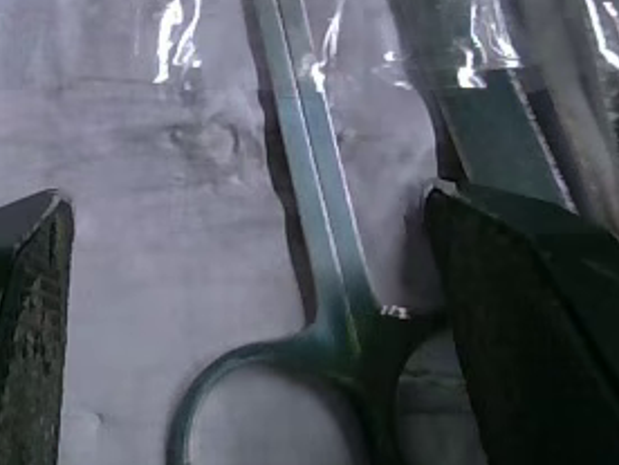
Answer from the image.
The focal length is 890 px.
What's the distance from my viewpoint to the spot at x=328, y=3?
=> 11.4 cm
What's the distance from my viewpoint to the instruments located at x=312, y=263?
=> 10.5 cm
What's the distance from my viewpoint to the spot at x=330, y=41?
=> 11.2 cm
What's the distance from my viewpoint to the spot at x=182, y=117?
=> 10.9 cm
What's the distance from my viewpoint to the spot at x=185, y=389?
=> 10.1 cm
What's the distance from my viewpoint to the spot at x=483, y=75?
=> 11.1 cm
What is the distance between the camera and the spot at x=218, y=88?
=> 11.0 cm
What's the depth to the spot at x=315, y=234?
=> 10.6 cm
